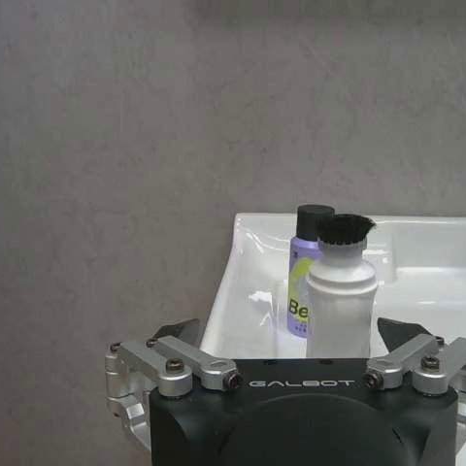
To pick up the black cap at (344, 228), how wide is it across?
=> 28 mm.
